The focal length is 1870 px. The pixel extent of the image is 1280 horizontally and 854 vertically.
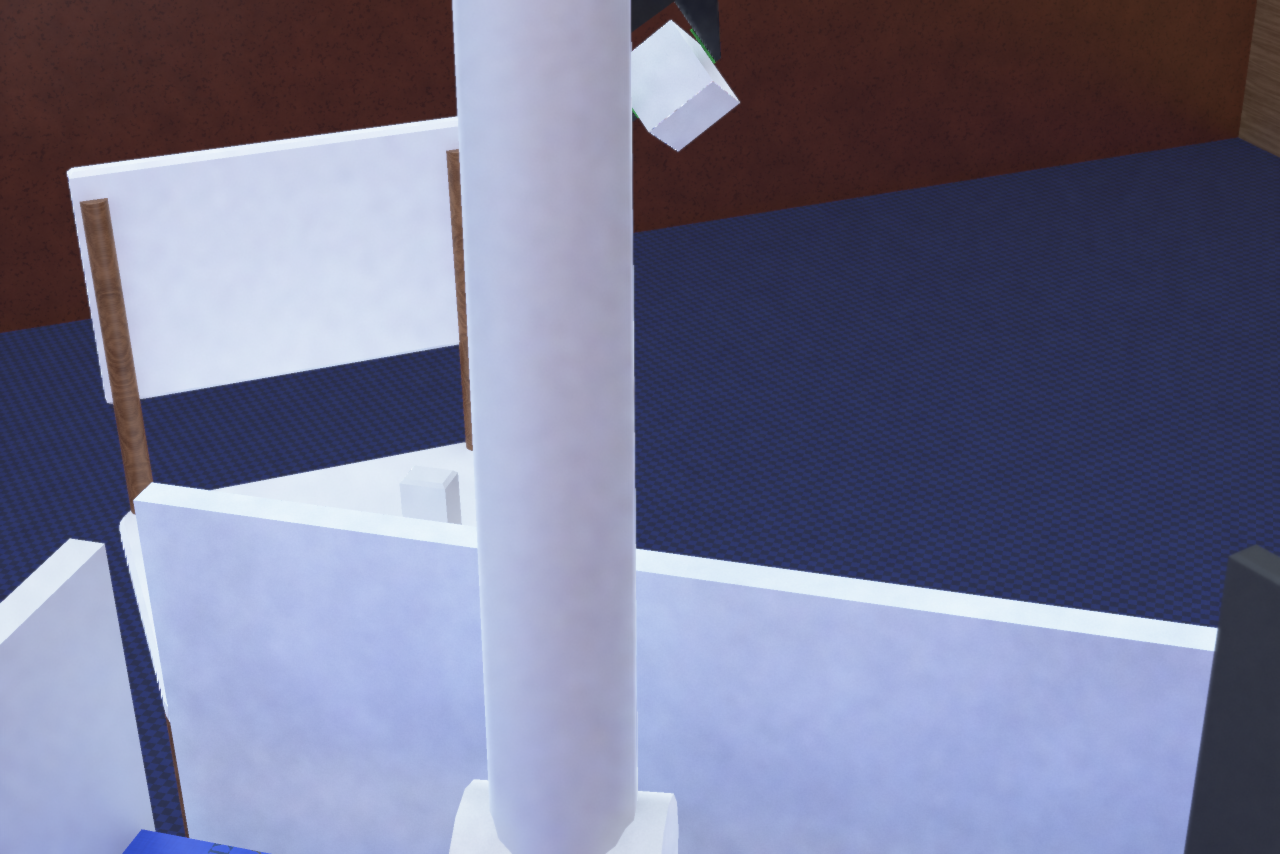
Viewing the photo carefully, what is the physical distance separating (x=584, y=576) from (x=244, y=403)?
2654mm

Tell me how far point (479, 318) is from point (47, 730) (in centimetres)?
37.3

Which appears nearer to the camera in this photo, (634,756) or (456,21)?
(456,21)

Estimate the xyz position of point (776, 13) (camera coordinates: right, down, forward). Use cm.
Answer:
(28.2, -85.4, 386.3)

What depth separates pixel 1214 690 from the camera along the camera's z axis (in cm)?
39.9

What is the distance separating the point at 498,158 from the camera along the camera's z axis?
66.1 centimetres

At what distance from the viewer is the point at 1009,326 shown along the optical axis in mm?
3517

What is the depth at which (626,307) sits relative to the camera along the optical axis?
2.295 feet

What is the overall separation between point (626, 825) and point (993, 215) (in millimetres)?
3379

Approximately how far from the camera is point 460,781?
1037mm

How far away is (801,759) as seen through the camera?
3.162 feet

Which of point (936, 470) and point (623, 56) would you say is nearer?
point (623, 56)

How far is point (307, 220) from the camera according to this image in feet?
6.459

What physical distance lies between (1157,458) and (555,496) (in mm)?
2504

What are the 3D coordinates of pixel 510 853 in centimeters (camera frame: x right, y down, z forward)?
(-5.4, 17.9, 78.3)

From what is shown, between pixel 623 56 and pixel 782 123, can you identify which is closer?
pixel 623 56

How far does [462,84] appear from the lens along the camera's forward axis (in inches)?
26.22

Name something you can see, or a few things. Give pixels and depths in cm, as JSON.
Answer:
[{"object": "block", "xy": [677, 87], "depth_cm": 105.9}]
